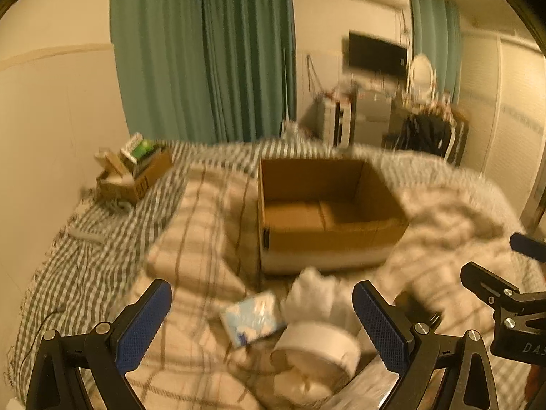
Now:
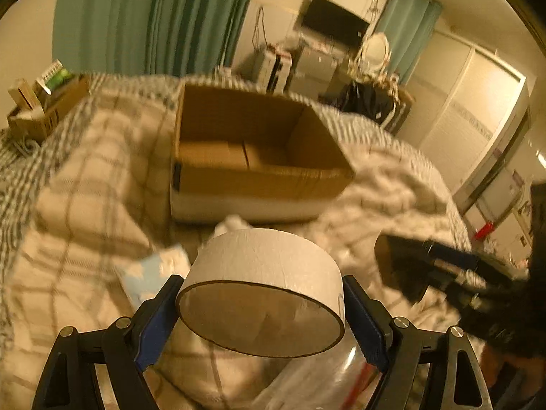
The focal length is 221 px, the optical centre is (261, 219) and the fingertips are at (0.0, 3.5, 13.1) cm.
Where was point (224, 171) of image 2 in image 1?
[304, 233]
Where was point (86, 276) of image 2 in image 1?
[191, 313]
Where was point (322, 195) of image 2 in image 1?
[383, 243]
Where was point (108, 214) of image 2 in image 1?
[211, 268]
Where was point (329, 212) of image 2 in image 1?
[394, 255]
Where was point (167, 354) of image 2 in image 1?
[253, 372]
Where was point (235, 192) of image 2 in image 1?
[313, 249]
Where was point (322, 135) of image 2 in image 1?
[380, 189]
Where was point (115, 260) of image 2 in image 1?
[216, 301]
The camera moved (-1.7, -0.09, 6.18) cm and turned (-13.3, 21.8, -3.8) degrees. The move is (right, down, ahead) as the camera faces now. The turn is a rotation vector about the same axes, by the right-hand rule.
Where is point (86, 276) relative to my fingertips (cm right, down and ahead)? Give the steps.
Match in image 1: (191, 313)
Lens distortion: too large to triangulate
Depth by eye ≈ 15.9 cm
Right of the camera ≈ -17.1 cm
Down from the camera ≈ 5.6 cm
From the fingertips = (right, down, depth) - fingertips = (-17.1, 5.6, 15.9) - (0.0, 3.5, 13.1) = (-17.1, 2.1, 2.8) cm
If I closed now, would that point be between the fingertips? no
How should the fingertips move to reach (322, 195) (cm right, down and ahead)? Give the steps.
Match in image 1: (383, 243)
Lens distortion: too large to triangulate
Depth by eye ≈ 26.8 cm
Right of the camera ≈ 7.6 cm
Down from the camera ≈ -3.0 cm
From the fingertips = (right, down, depth) - fingertips = (7.6, -3.0, 26.8) - (0.0, 3.5, 13.1) = (7.6, -6.5, 13.7) cm
If I closed now, would that point be between the fingertips? no
